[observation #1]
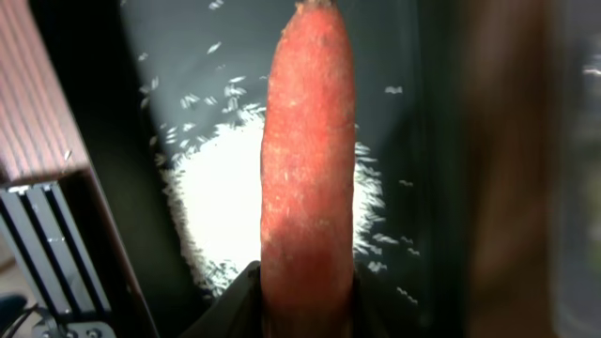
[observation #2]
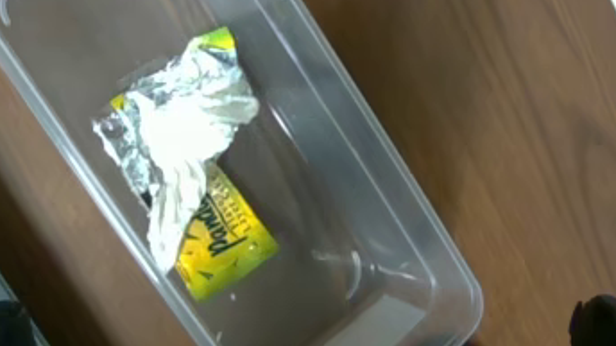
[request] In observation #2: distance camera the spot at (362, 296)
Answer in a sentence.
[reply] Its depth is about 15.8 inches.
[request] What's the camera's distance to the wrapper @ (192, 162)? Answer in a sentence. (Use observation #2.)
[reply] I'd estimate 12.3 inches.
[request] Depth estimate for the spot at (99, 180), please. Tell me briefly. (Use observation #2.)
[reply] Depth: 13.3 inches.
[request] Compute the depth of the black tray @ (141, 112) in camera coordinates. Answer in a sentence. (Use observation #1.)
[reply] I'd say 7.5 inches.
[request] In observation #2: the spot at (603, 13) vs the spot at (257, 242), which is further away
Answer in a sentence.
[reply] It's the spot at (603, 13).
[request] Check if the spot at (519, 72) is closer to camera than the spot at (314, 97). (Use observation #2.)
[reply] No
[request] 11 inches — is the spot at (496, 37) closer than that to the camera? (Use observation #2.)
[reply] No
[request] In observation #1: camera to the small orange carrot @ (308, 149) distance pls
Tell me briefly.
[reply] About 2.8 inches.
